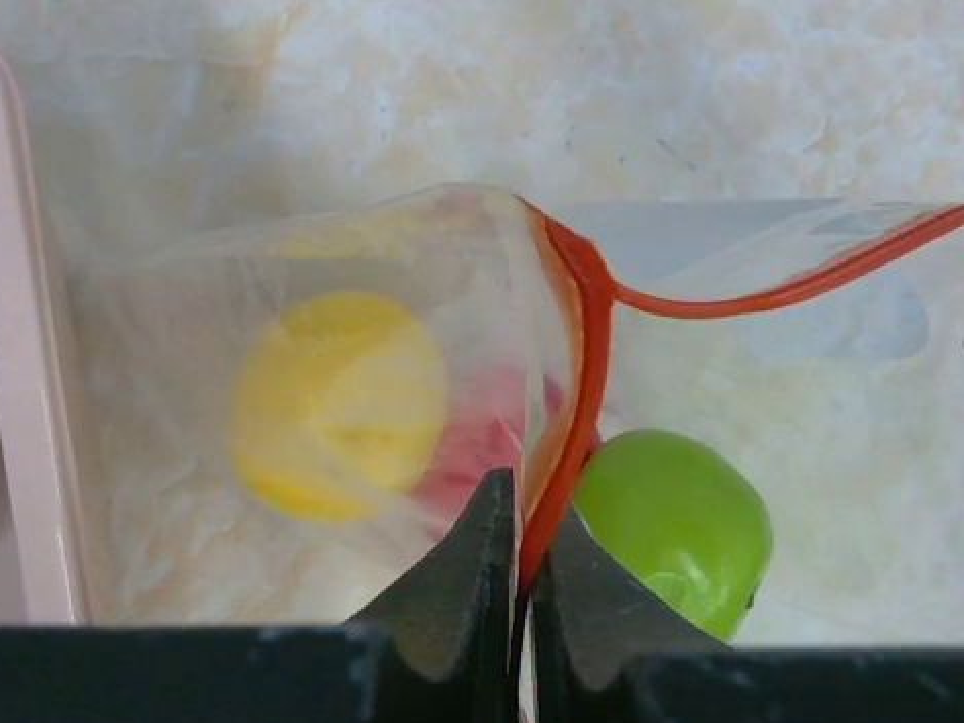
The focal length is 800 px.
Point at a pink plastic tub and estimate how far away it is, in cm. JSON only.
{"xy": [11, 462], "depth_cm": 18.4}
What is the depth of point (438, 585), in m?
0.09
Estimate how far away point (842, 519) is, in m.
0.41
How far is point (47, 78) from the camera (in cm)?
32.2
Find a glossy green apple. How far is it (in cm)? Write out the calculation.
Pixel: (664, 503)
Endpoints: (601, 448), (756, 585)
Apparent size = sqrt((756 - 601)^2 + (585 - 448)^2) = 207 px
Real size ≈ 6.6 cm
Distance = focal length * real size / apparent size = 800 * 6.6 / 207 = 25.5 cm
